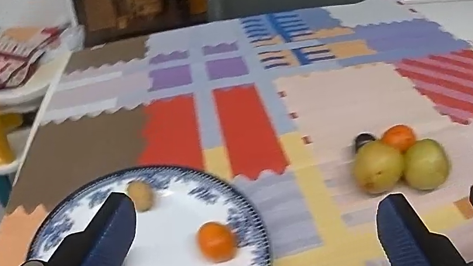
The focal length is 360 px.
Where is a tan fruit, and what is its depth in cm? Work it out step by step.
Location: (378, 165)
Edge pixels: (364, 190), (389, 145)
Apparent span = sqrt((389 - 364)**2 + (190 - 145)**2) = 51 px
Real span ~ 4.6 cm
Distance = focal length * real span / apparent span = 360 * 4.6 / 51 = 32.5 cm
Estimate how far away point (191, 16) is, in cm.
133.2
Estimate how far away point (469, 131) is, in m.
0.391
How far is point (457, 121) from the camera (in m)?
0.407
